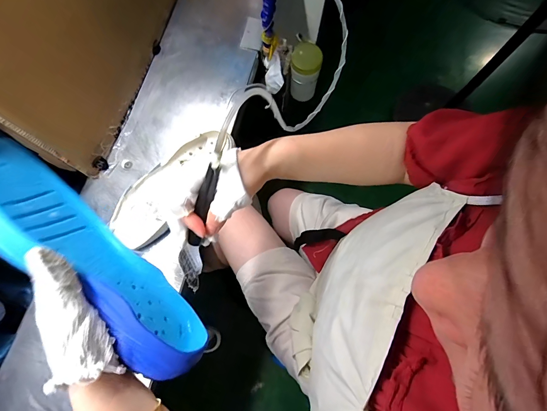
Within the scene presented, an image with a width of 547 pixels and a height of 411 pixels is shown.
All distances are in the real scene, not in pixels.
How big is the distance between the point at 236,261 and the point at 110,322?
28.0 cm

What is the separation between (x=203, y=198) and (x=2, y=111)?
29.3 cm

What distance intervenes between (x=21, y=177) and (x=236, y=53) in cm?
52.5

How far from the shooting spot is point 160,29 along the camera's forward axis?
68.7 centimetres

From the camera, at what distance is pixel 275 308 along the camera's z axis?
0.495 m

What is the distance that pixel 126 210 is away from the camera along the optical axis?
0.545 meters

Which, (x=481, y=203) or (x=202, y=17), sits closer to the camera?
(x=481, y=203)

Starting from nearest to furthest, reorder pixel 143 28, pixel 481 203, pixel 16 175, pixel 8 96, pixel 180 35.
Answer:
pixel 481 203 < pixel 16 175 < pixel 8 96 < pixel 143 28 < pixel 180 35

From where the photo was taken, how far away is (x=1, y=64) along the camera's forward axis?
14.43 inches

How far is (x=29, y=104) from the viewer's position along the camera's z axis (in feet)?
1.338

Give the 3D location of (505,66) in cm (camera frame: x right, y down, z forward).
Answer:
(84.7, -50.5, 110.8)

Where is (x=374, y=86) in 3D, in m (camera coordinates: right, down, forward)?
(0.521, -0.612, 1.562)

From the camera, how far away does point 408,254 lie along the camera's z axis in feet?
0.835

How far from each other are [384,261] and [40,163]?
0.358 metres

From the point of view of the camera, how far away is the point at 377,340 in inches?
9.37

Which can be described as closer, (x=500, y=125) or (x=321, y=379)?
(x=500, y=125)

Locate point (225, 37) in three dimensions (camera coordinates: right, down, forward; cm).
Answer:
(-11.0, -38.3, 69.4)

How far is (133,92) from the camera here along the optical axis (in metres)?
0.625

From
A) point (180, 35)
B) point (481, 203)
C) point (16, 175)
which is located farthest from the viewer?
point (180, 35)

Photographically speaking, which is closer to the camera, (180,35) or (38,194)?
(38,194)

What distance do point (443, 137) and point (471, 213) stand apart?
0.087 m

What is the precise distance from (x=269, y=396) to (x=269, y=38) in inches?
45.01

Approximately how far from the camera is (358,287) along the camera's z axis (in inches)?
10.78
